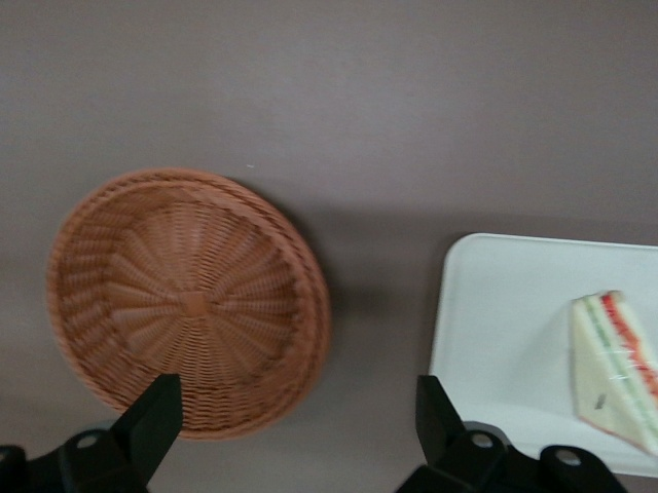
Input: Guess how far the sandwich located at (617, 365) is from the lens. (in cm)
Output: The sandwich located at (617, 365) sits about 37.8 centimetres away.
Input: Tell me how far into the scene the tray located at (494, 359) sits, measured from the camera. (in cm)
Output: Maybe 44.2 centimetres.
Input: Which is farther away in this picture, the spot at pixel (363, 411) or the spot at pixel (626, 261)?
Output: The spot at pixel (363, 411) is further away.
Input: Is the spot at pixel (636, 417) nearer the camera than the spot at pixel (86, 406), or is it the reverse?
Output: The spot at pixel (636, 417) is closest.
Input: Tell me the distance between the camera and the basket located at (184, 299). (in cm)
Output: About 44.2 centimetres.
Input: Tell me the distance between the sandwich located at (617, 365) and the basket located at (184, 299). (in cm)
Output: I'd say 44.4 centimetres.
